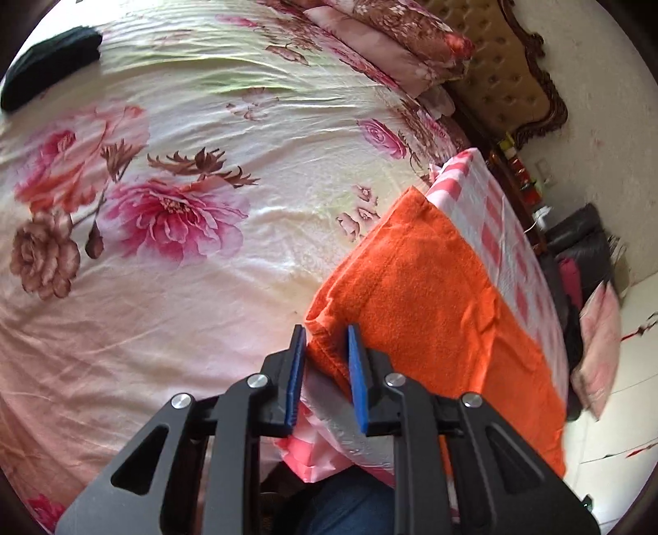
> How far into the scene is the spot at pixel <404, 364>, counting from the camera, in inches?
5.6 inches
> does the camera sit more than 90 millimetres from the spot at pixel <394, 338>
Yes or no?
Yes
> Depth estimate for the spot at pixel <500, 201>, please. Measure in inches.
17.1 inches
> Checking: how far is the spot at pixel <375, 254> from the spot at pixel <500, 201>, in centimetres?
44.8 centimetres
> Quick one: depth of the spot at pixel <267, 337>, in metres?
0.231 metres
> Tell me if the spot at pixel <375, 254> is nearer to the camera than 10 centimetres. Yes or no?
No
